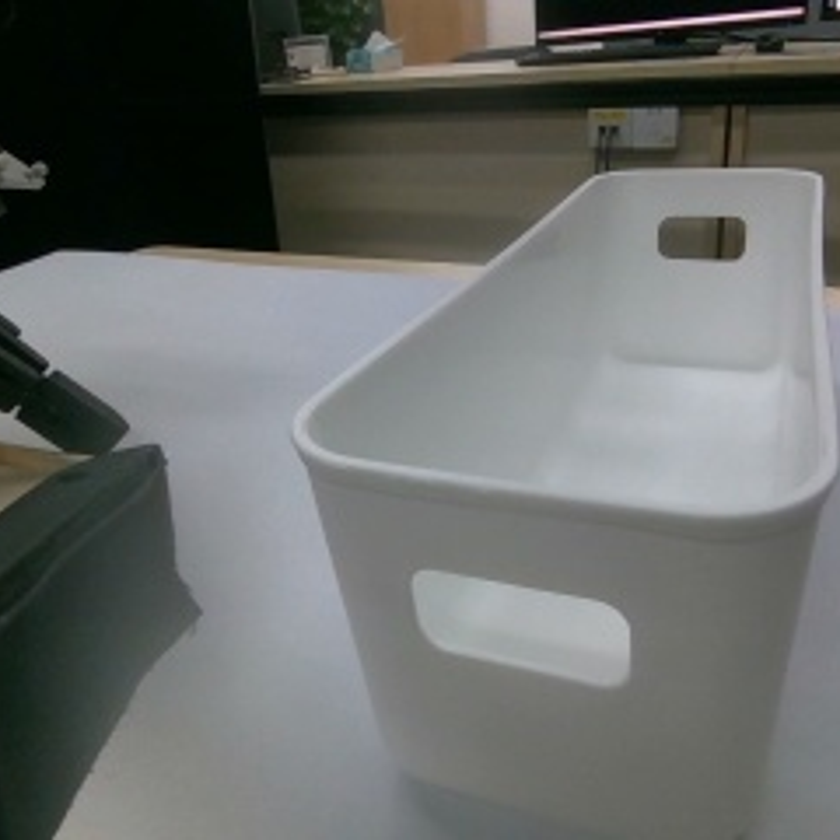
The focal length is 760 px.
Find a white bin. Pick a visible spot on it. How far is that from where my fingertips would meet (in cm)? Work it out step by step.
Where the fingertips would meet: at (531, 462), depth: about 11.2 cm
White bin: at (568, 453), depth: about 31.3 cm
Ahead = object depth - fingertip depth = 31.3 - 11.2 = 20.1 cm
Right of the fingertips: about 3.1 cm
Down from the fingertips: about 0.8 cm
Distance = sqrt(ahead^2 + right^2 + down^2) = sqrt(20.1^2 + 3.1^2 + 0.8^2) = 20.4 cm
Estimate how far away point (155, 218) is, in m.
1.593
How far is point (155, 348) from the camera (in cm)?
46.5
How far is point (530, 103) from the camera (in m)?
1.189
